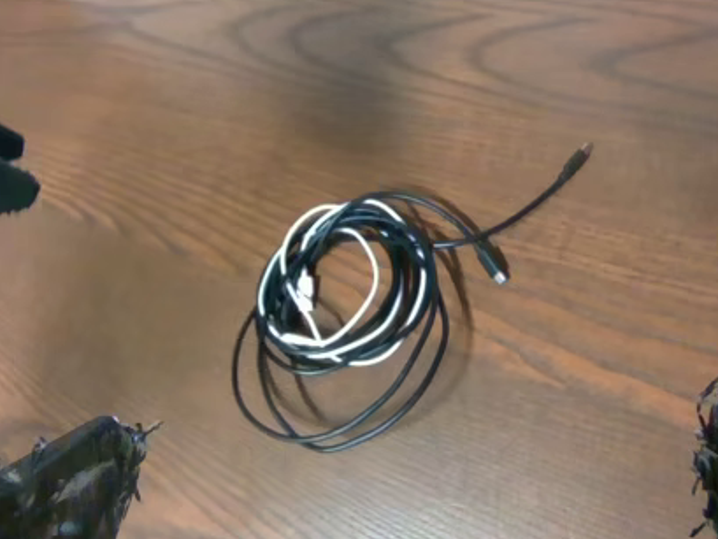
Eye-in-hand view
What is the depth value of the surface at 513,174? 0.419 m
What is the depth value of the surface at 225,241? 0.520 m
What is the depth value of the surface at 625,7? 0.426 m
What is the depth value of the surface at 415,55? 0.501 m
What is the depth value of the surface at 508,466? 0.352 m
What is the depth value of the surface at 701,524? 0.297 m
